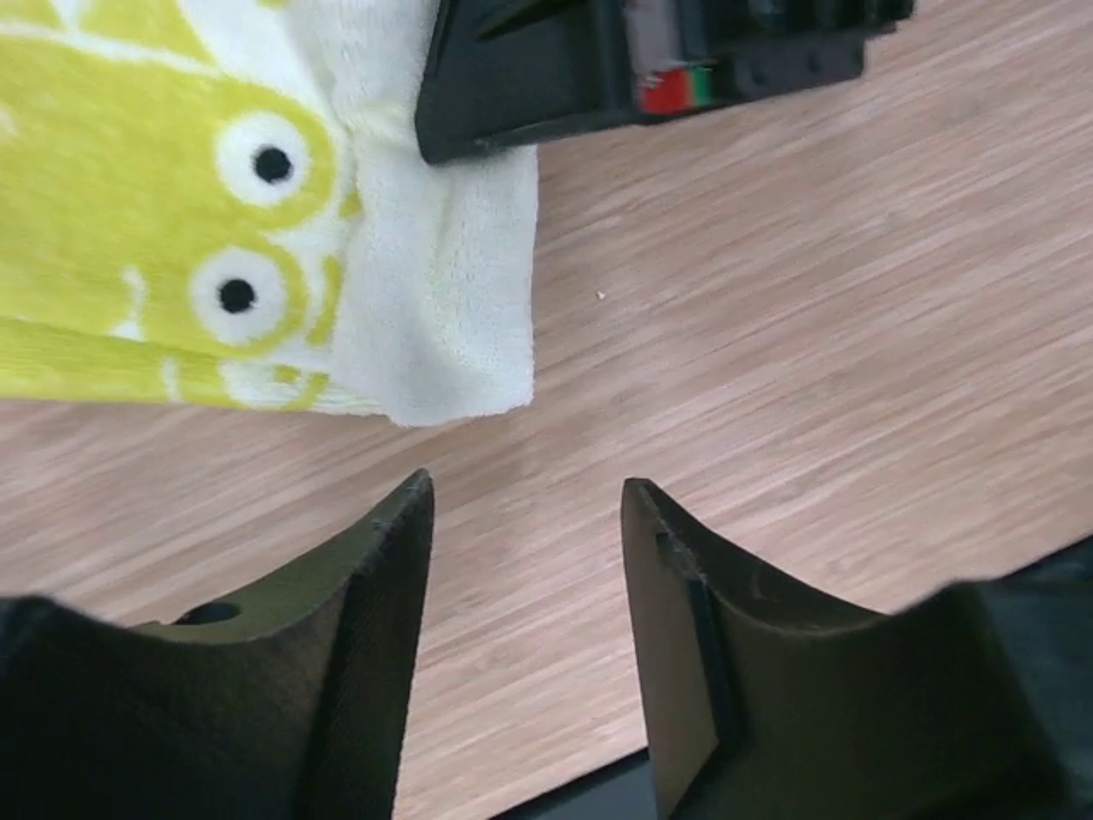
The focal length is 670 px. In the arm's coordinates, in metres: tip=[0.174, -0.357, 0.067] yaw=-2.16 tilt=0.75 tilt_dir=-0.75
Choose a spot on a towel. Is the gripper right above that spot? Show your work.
Towel: pixel (233, 234)
Going straight down, the gripper lands at: (507, 447)
Gap right in the image ≈ -0.074 m
Gap up in the image ≈ 0.061 m
Image right, in the arm's axes = (cos(yaw), sin(yaw)) = (cos(-2.16), sin(-2.16)) = (-0.556, -0.831)
Image up, in the arm's axes = (-sin(yaw), cos(yaw)) = (0.831, -0.556)
Move = gap right * image right + gap up * image up = -0.074 * (-0.556, -0.831) + 0.061 * (0.831, -0.556) = (0.092, 0.028) m
New position = tip + move = (0.174, -0.357) + (0.092, 0.028) = (0.266, -0.329) m
Length of the move = sqrt(0.092^2 + 0.028^2) = 0.096 m
Lined up (within 0.02 m)? 0.096 >= 0.02, so no
